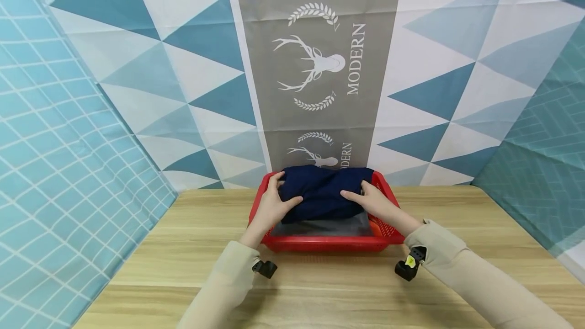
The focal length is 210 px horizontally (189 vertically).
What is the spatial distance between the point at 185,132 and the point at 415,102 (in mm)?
613

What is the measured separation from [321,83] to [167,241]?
610 millimetres

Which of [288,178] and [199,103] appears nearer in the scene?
[288,178]

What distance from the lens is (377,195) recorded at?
0.41 metres

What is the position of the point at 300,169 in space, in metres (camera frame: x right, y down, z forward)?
(0.008, 0.014, 0.499)

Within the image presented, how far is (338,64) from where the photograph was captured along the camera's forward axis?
1.536ft

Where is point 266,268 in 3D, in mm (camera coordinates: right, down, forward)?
(-57, 212, 389)

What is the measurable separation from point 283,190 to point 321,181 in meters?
0.09

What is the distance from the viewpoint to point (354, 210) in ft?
1.49

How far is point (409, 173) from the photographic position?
2.216 feet

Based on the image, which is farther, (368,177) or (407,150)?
(407,150)

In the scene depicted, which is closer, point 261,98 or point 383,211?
point 383,211

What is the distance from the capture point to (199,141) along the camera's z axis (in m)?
0.62

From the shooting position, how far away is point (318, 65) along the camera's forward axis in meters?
0.47

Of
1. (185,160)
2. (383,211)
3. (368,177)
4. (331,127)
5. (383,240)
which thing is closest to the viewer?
(383,211)

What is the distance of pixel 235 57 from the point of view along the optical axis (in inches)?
18.36

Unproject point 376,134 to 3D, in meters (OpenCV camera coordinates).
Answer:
(0.218, -0.090, 0.584)

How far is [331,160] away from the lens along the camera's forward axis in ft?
2.13

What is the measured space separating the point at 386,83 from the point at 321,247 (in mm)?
445

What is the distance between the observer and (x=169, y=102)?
543 millimetres

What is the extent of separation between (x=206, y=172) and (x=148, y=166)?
16.3 centimetres

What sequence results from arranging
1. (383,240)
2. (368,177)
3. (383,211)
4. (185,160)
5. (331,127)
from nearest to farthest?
(383,211) < (383,240) < (368,177) < (331,127) < (185,160)

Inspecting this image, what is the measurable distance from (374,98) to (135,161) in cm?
67.8
